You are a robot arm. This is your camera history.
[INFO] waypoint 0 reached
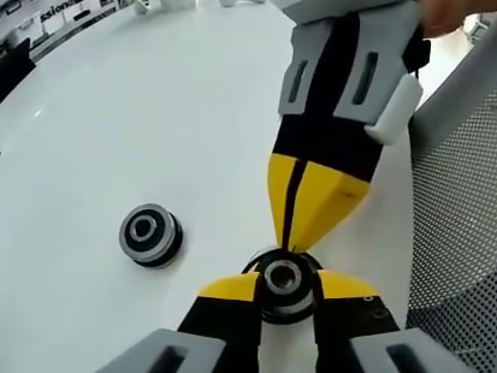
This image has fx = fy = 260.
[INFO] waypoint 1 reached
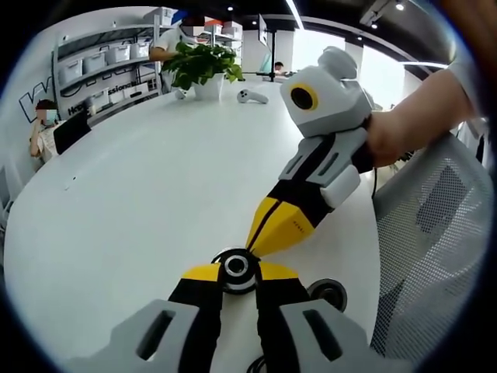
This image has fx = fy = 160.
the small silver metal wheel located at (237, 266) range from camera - 5 inches
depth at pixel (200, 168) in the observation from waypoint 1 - 10 inches
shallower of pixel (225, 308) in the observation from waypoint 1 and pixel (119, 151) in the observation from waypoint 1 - pixel (225, 308) in the observation from waypoint 1
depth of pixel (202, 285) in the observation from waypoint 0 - 6 inches
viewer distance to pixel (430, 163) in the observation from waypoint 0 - 7 inches
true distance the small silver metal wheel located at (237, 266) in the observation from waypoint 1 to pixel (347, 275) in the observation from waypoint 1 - 5 inches
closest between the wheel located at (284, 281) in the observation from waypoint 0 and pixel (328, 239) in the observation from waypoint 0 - the wheel located at (284, 281) in the observation from waypoint 0
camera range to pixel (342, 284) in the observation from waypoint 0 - 4 inches
